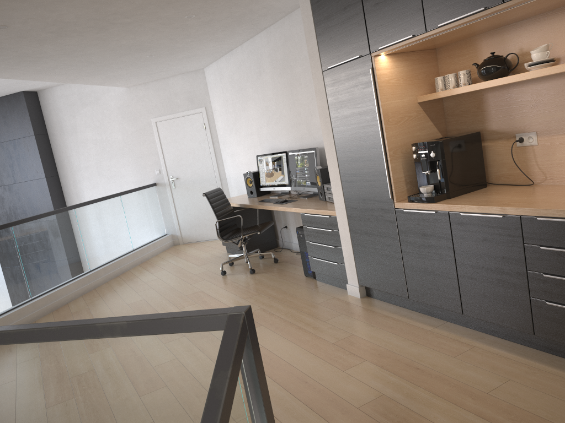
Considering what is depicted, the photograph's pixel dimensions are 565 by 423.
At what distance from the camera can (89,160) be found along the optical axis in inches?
332

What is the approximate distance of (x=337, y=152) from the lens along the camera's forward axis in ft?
13.0

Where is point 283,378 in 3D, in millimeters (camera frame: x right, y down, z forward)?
(5, 1033, 3030)

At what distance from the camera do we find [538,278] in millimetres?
2622

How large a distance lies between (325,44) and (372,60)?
1.83 feet

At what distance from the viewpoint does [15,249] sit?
533 cm

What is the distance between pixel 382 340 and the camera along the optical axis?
3.29 meters

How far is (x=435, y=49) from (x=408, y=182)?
3.28ft

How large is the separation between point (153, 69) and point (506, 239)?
5492mm

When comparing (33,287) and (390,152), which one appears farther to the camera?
(33,287)

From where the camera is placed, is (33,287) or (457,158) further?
(33,287)

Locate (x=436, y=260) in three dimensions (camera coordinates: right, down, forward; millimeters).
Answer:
(1029, 329, 3264)

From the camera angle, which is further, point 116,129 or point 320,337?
point 116,129

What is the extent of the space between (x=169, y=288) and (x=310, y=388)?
3133 millimetres

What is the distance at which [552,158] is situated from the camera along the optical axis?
3023 mm

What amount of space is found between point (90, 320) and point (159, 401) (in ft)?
1.10

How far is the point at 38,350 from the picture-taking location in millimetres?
1624

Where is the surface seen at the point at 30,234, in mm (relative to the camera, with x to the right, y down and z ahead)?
(-2865, 260, 5553)

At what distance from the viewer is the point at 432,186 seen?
3.29 metres

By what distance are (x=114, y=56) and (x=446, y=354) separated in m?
4.72

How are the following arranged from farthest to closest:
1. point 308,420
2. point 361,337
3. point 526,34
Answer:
1. point 361,337
2. point 526,34
3. point 308,420

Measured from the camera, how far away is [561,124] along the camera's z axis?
2.92 m

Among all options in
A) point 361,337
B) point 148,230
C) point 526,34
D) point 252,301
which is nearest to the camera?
point 526,34
